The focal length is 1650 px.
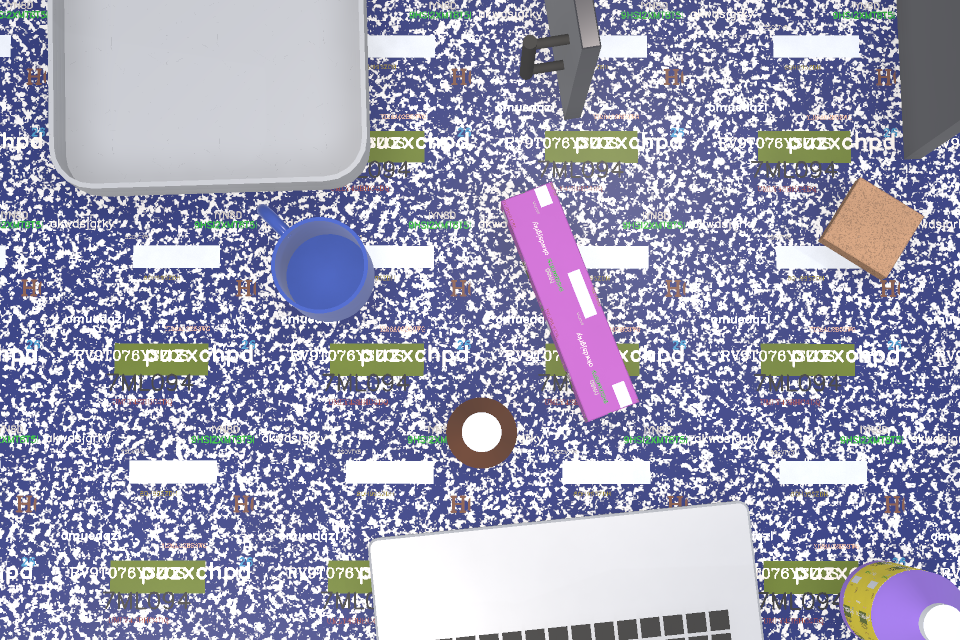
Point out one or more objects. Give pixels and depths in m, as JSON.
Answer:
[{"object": "box", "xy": [568, 302], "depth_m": 1.350}, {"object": "mug", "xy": [320, 266], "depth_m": 1.388}]

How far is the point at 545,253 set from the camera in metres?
1.35

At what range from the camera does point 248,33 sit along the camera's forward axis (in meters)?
1.41

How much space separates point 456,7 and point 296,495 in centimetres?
43.6

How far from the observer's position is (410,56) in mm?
1407

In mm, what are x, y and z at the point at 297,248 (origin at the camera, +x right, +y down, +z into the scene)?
(-154, -60, 1389)

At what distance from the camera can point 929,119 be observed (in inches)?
51.80

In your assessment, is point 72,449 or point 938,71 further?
point 72,449

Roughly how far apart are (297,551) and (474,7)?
1.591 ft

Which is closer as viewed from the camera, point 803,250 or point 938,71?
point 938,71

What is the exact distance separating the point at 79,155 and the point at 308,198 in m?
0.20

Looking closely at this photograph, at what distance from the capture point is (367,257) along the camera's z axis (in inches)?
51.65

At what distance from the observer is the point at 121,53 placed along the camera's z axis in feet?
4.61

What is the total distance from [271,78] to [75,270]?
0.23 metres

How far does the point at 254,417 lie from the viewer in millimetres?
1381

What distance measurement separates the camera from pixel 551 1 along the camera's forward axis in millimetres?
1340

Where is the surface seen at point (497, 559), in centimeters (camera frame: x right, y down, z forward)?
(1.4, 19.8, 136.0)
